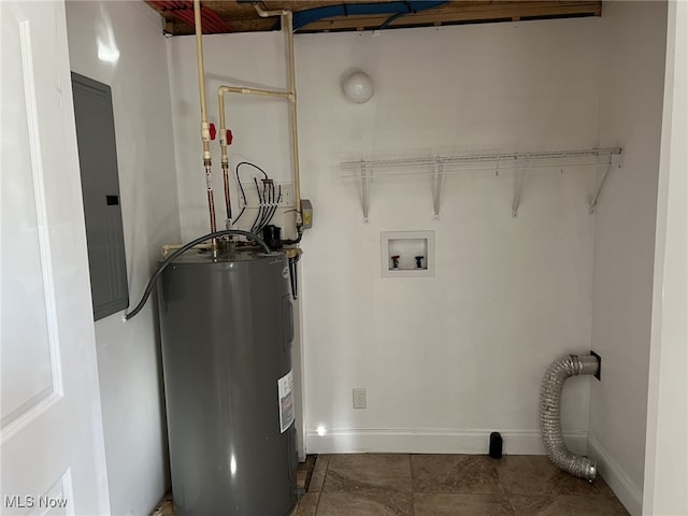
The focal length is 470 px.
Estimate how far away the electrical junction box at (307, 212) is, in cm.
229.3
